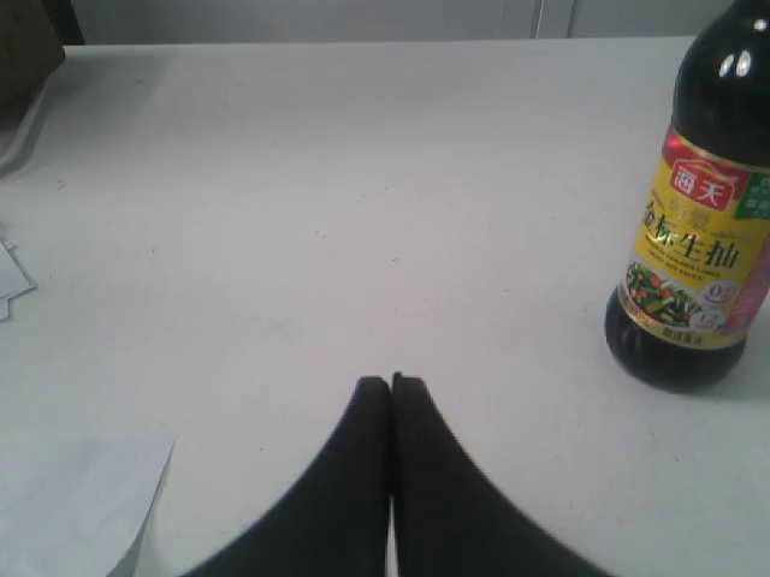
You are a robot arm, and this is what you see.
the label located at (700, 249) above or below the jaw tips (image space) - above
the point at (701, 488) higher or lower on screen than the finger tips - lower
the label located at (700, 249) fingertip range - 0.188 m
